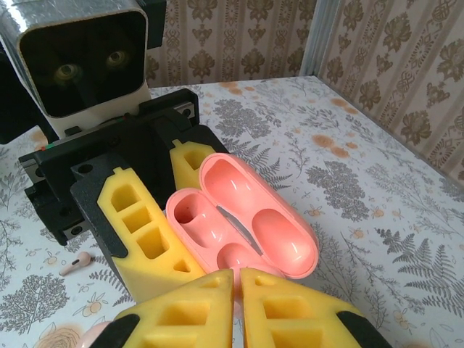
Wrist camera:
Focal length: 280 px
Measured at the fingertips, my distance to the salmon-pink charging case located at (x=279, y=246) is 2.5 cm.
Measured at the fingertips, my distance to the earbud located at (x=84, y=257) is 27.7 cm.
